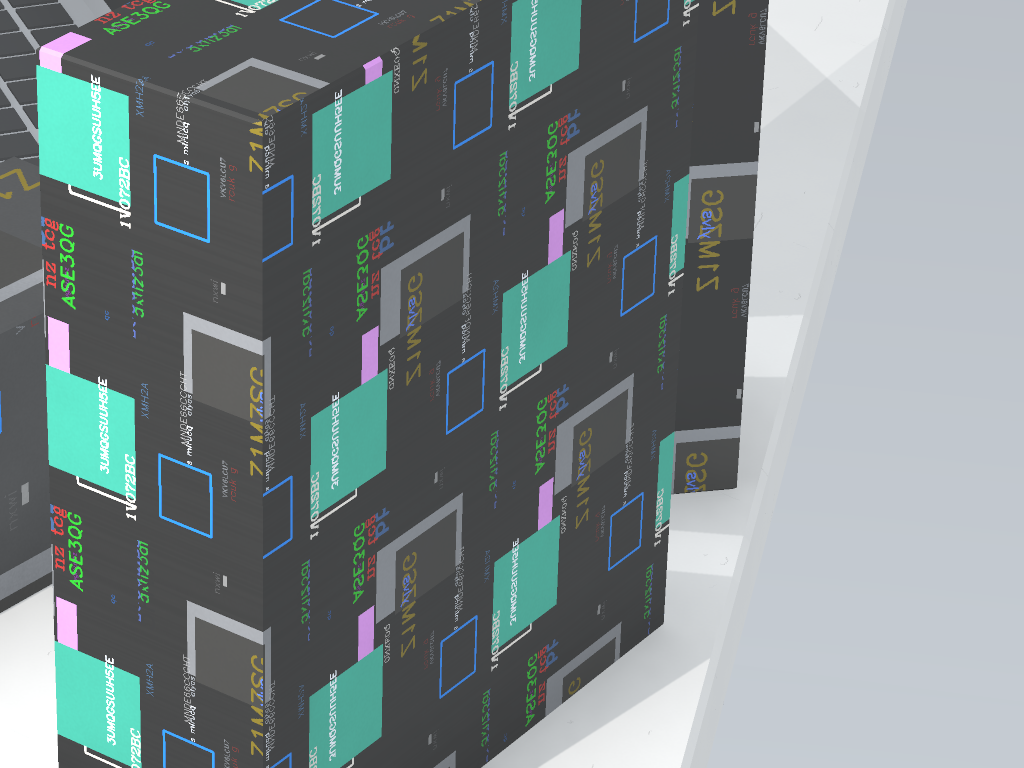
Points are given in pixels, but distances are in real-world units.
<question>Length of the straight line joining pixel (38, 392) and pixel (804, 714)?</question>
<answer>1639mm.</answer>
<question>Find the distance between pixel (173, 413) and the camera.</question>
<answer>884mm.</answer>
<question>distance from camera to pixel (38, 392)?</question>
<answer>1039mm.</answer>
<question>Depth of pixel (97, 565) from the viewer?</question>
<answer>919mm.</answer>
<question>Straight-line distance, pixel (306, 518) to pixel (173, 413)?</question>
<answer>39mm.</answer>
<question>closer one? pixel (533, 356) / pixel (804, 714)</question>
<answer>Pixel (533, 356).</answer>
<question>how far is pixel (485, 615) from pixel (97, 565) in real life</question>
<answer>108mm.</answer>
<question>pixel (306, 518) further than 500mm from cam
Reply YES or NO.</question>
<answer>YES.</answer>
